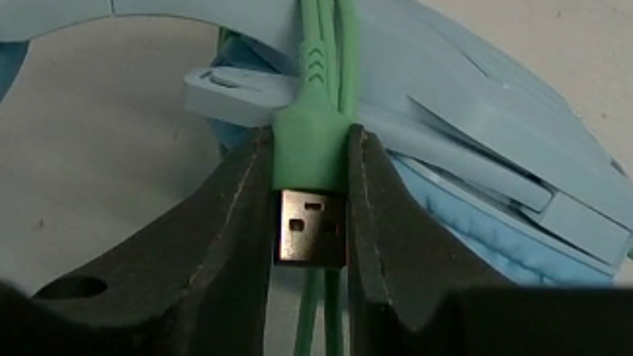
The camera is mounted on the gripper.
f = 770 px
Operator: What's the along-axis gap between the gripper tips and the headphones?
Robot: Approx. 0.007 m
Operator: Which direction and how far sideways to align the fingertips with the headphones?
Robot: 0.038 m to the right
